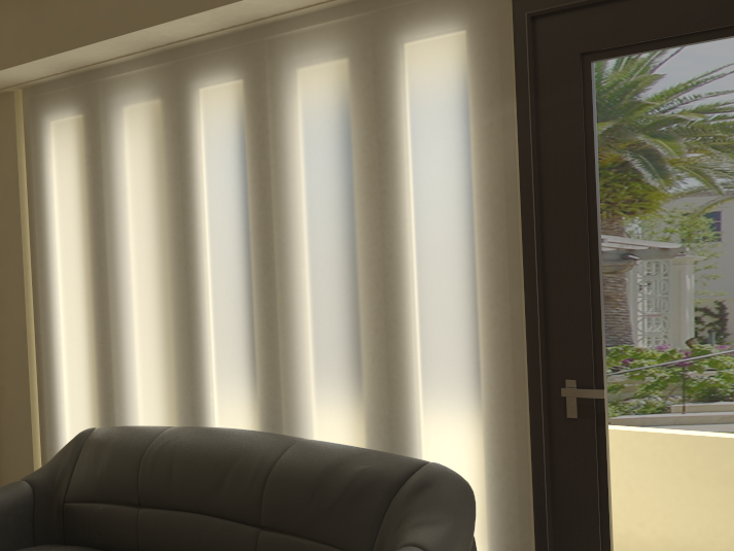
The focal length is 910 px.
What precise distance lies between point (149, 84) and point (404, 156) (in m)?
1.48

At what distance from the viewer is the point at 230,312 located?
157 inches

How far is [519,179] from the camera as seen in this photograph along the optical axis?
10.4 ft

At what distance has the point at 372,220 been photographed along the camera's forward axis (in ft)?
11.6

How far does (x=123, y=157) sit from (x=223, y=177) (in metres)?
0.68

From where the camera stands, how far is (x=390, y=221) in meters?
3.47

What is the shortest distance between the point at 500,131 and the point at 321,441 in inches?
52.2

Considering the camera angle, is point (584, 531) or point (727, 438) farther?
point (584, 531)

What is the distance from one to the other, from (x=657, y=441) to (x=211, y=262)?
205 cm

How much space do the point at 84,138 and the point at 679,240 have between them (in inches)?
117

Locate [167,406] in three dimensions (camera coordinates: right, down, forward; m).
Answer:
(-0.93, 0.61, 4.25)

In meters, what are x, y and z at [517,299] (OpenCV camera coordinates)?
(0.52, 0.08, 3.17)

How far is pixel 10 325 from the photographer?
5.02 m

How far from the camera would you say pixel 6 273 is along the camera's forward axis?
5.02 metres

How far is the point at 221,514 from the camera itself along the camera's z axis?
3462 millimetres

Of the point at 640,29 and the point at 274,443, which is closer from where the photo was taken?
the point at 640,29

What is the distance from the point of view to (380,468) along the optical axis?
3187mm

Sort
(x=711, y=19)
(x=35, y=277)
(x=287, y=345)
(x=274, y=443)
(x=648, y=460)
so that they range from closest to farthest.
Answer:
(x=711, y=19) → (x=648, y=460) → (x=274, y=443) → (x=287, y=345) → (x=35, y=277)

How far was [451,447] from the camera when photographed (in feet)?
11.0

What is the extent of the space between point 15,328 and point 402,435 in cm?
257

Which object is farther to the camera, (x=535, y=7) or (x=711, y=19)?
(x=535, y=7)

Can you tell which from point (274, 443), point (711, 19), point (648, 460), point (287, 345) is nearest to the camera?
point (711, 19)

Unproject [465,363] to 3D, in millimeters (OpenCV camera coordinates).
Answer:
(358, 317, 3298)
